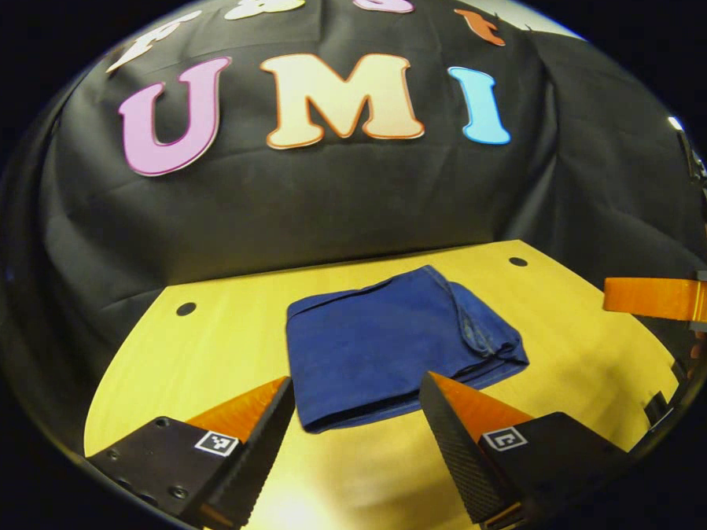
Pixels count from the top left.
Input: distance camera the surface at column 367, row 189
[m]
Output: ~0.514m
Input: Going by depth from the camera, is the surface at column 473, row 184 the nearer one relative to the surface at column 344, row 383? (yes/no)
Output: no
Input: the surface at column 242, row 273 or the surface at column 534, row 373 nearer to camera
Output: the surface at column 534, row 373
Input: Which has the lower depth value, the surface at column 500, row 250 or the surface at column 403, row 150?
Output: the surface at column 403, row 150
